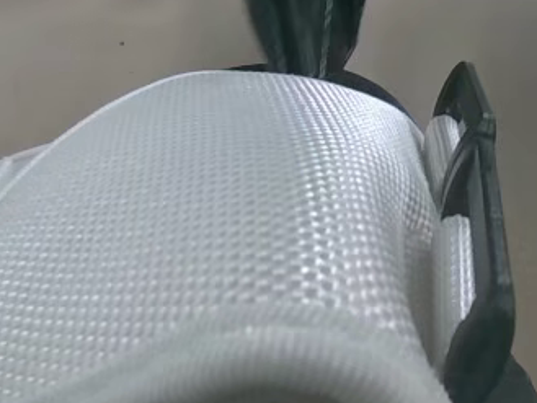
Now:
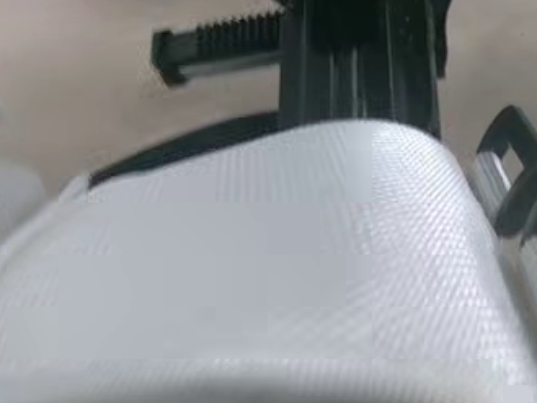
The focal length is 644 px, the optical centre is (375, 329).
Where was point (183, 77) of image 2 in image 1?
moved
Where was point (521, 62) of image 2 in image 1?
[437, 7]
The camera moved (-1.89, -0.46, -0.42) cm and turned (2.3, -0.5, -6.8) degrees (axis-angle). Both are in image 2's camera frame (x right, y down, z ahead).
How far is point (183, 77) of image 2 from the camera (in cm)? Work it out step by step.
In image 1: it moved, so can't triangulate
Depth by eye: about 17.1 cm
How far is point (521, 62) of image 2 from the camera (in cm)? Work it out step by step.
In image 1: (437, 7)
Lens distortion: small
With the camera's turn undone = (437, 7) rotated by (-2.3, 0.5, 6.8) degrees = (477, 48)
Parallax in x = 477 - 521 = -44 px
Pixels from centre = 477 - 375 = 102 px
Depth = (focal length * move right - pixels from centre * move ahead) / parallax = (644 * (-1.89) - 102 * (-0.42)) / (-44) = (-1217.16 - (-42.84)) / (-44) = -1174.32 / (-44) = 26.7 cm
